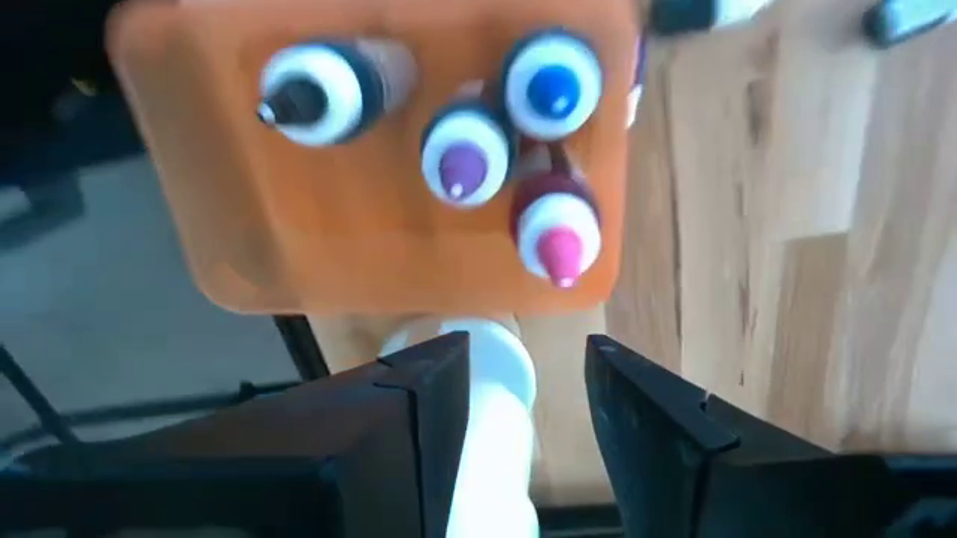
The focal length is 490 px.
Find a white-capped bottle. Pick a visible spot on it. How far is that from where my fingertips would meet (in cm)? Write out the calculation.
Where the fingertips would meet: at (535, 351), depth ~ 10.9 cm
White-capped bottle: at (334, 82), depth ~ 15.2 cm
Forward = object depth - fingertip depth = 15.2 - 10.9 = 4.3 cm
Right of the fingertips ~ -5.9 cm
Down from the fingertips ~ -7.7 cm
Straight-line distance = sqrt(forward**2 + right**2 + down**2) = sqrt(4.3**2 + (-5.9)**2 + (-7.7)**2) = 10.6 cm
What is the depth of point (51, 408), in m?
1.261
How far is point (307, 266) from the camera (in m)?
0.263
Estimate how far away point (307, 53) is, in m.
0.148
